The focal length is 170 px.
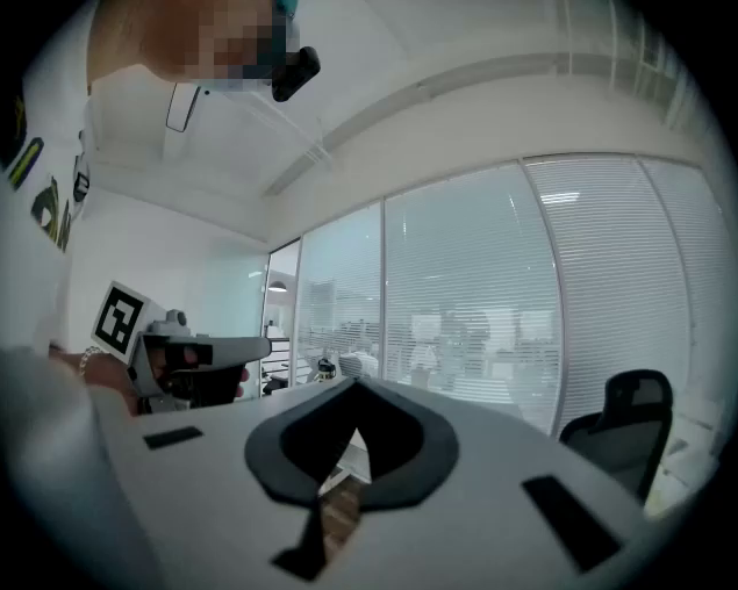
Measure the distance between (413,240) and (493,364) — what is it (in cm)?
96.6

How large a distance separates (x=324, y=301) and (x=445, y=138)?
186.2 centimetres

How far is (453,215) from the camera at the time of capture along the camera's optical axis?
42.88 inches

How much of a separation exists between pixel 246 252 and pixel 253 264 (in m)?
0.204

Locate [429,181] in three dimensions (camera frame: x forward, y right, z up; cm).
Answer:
(121.8, 48.7, 90.7)

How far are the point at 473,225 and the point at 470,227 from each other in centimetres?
2.4

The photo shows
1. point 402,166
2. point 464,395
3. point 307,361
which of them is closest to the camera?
point 464,395

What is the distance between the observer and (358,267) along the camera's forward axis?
146.9cm

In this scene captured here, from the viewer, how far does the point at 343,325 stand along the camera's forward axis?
4.821 feet

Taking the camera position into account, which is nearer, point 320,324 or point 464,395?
point 464,395

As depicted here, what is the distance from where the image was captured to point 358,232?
5.033 ft

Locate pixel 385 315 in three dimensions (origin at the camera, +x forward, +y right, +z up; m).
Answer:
(1.270, 0.118, -0.149)

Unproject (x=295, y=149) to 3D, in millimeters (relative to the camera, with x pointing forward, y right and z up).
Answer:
(1795, -960, 1915)

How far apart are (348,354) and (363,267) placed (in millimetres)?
733

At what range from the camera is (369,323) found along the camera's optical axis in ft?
4.376

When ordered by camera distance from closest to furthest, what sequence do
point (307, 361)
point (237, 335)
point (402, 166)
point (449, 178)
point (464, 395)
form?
point (464, 395)
point (449, 178)
point (402, 166)
point (307, 361)
point (237, 335)

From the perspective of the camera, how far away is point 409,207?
1.294 meters

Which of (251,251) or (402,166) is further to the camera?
(251,251)

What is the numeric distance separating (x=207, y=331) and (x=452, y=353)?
2724 mm

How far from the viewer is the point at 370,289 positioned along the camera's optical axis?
4.511ft

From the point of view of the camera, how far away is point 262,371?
6.978 ft

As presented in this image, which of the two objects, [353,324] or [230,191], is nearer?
[353,324]

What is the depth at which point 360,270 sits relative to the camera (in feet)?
4.766
